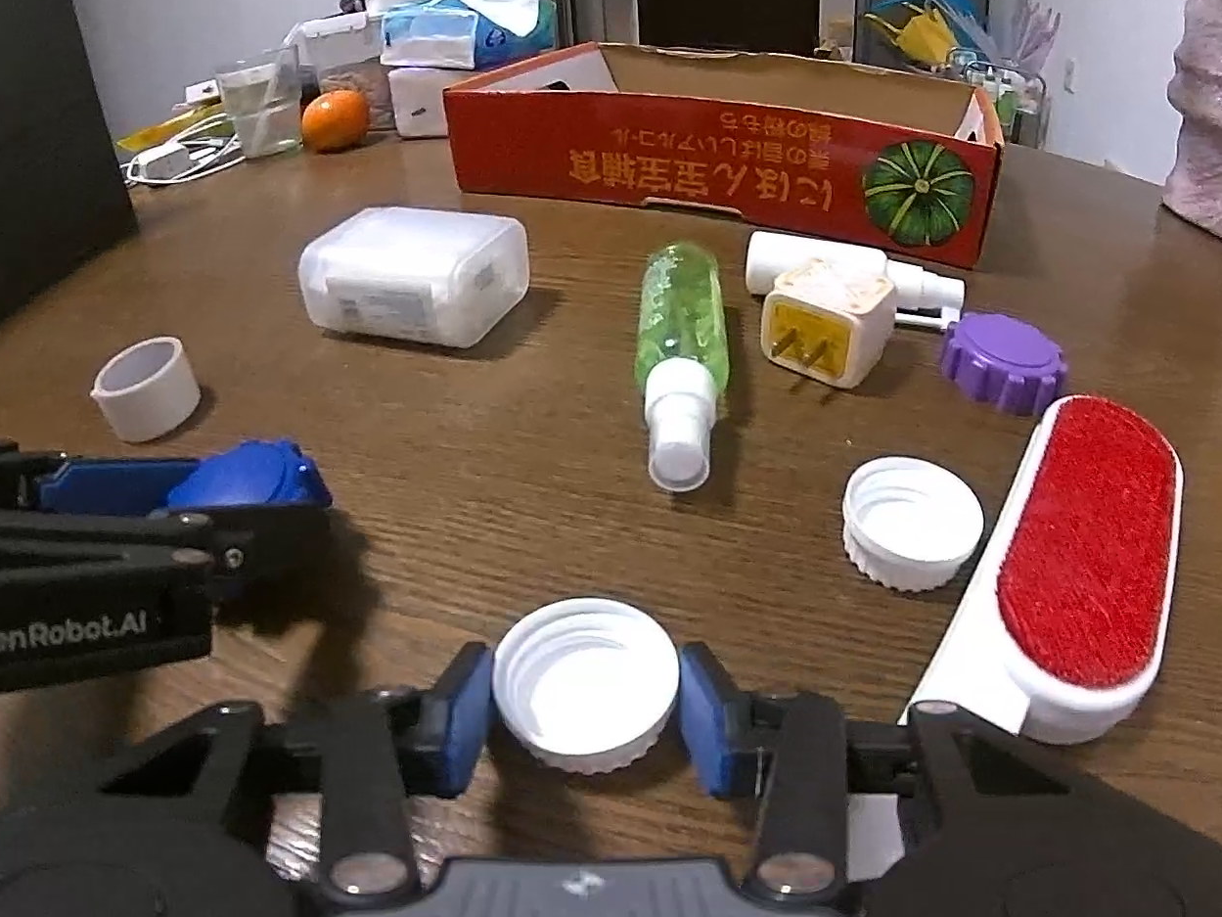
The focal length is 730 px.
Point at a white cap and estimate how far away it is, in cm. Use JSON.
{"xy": [585, 683], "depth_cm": 14.3}
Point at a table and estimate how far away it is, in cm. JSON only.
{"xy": [438, 468], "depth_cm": 23.7}
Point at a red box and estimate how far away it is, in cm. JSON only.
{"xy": [722, 160], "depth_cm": 35.9}
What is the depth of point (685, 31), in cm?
402.2
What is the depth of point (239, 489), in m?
0.183
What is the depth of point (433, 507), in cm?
22.3
